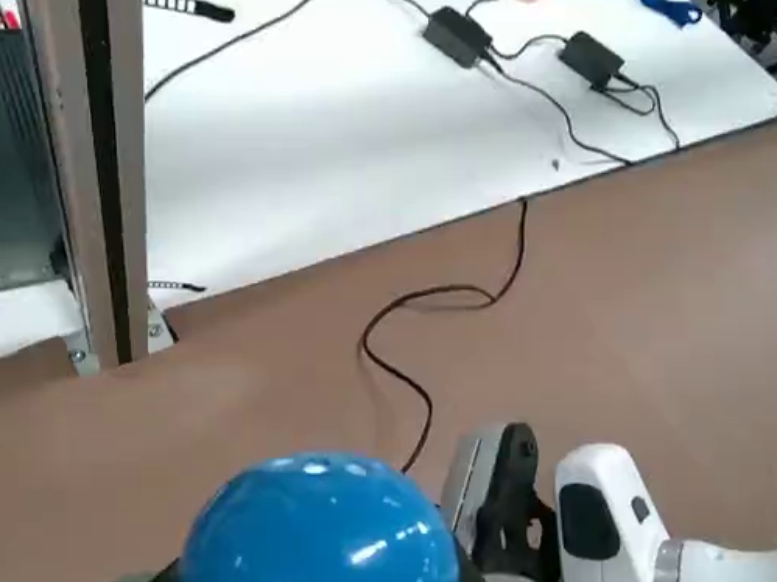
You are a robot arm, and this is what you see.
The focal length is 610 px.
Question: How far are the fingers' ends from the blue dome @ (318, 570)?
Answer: The blue dome @ (318, 570) lies roughly 56 mm from the fingertips.

